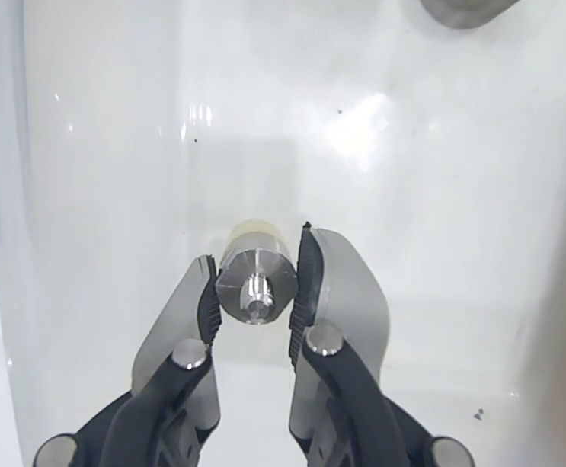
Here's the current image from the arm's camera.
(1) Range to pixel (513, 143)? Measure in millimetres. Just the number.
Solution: 149
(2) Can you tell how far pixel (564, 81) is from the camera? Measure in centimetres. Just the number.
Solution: 14.3
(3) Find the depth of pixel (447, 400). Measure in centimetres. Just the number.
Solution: 17.1
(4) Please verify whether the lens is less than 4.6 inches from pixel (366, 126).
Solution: no
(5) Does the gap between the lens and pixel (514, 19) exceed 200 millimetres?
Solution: no
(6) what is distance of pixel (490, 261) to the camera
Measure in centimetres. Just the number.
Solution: 16.0
